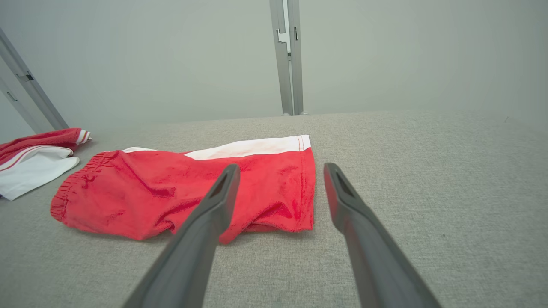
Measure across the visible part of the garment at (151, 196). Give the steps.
True size ≈ 31.2 cm
Edges: (51, 204), (314, 185)
Size in the image = sqrt((314 - 51)^2 + (204 - 185)^2) = 264 px
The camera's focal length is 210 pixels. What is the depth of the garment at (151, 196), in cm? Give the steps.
Depth = focal length * true size / size in the image = 210 * 31.2 / 264 = 24.8 cm
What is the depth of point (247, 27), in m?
0.625
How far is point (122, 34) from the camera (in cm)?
67.0
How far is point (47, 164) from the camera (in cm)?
36.6
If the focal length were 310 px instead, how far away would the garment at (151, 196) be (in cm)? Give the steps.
Depth = focal length * true size / size in the image = 310 * 31.2 / 264 = 36.6 cm
